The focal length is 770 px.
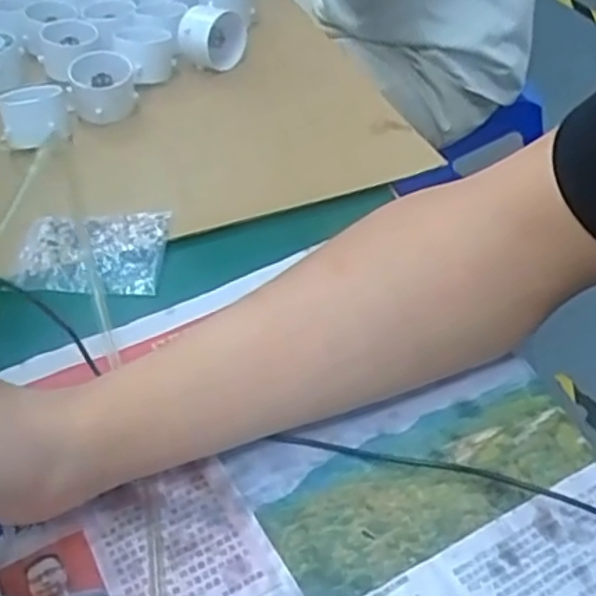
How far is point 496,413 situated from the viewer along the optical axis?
1.245 ft

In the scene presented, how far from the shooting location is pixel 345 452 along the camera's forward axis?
0.36 metres

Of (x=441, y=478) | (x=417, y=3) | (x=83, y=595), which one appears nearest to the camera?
(x=83, y=595)

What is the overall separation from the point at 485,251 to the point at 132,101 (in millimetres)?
355

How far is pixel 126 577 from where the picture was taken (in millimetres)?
324

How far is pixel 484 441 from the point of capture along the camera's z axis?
1.203ft

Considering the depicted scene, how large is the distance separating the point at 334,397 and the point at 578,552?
0.12 metres

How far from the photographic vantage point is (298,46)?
706 mm

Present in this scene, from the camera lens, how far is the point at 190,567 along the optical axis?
1.073 feet

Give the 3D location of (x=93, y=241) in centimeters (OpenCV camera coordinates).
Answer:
(-13.1, -3.6, 48.7)

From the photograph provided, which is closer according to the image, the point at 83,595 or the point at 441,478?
the point at 83,595

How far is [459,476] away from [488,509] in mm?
19

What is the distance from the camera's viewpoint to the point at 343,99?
656 millimetres

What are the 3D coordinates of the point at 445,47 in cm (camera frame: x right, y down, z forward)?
(19.1, -32.6, 101.4)

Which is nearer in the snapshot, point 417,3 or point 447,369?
point 447,369

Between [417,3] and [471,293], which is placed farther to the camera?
[417,3]

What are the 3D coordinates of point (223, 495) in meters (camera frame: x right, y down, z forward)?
(-0.034, 0.089, 0.353)

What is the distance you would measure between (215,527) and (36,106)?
0.35m

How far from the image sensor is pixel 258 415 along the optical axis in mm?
349

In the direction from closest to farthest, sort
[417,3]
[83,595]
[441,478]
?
[83,595], [441,478], [417,3]

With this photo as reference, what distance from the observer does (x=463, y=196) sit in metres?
0.38

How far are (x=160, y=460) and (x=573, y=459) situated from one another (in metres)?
0.18

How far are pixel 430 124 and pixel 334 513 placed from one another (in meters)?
0.79
